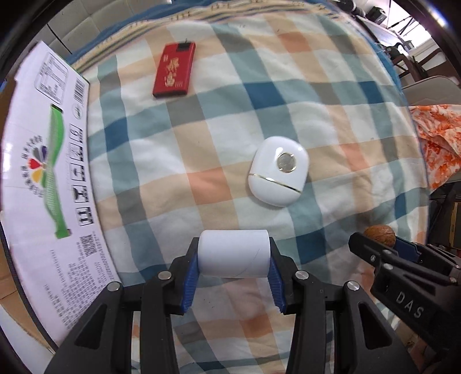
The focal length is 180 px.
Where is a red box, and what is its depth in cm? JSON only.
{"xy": [174, 70], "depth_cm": 13.7}
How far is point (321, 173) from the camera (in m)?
0.154
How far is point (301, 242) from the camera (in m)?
0.155
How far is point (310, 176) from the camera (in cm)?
15.4
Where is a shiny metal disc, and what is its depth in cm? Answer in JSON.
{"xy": [286, 162], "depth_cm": 14.0}
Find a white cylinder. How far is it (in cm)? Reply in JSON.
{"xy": [235, 253], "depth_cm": 10.3}
